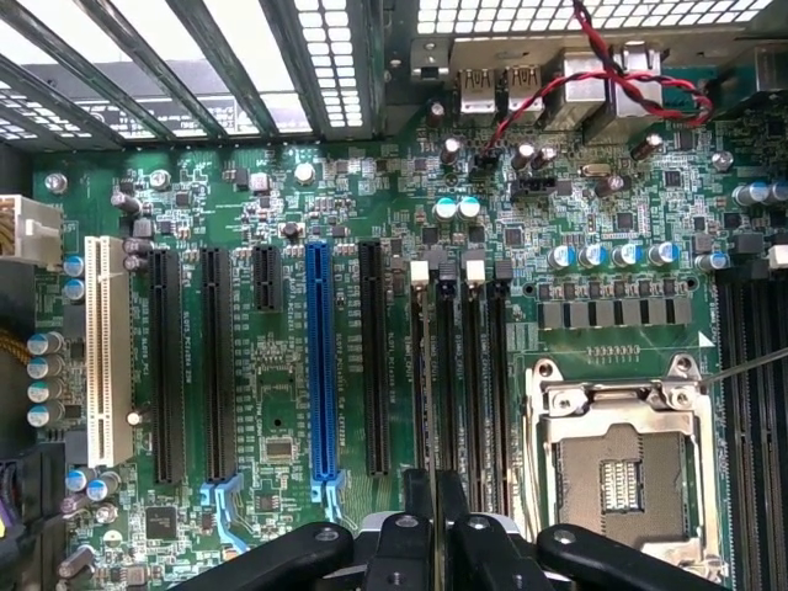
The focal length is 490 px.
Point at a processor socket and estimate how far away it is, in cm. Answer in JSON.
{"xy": [622, 461], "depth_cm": 18.9}
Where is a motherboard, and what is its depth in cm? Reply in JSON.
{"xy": [308, 323], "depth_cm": 18.8}
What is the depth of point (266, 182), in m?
0.193
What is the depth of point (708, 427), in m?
0.190
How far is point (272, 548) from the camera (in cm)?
9.1
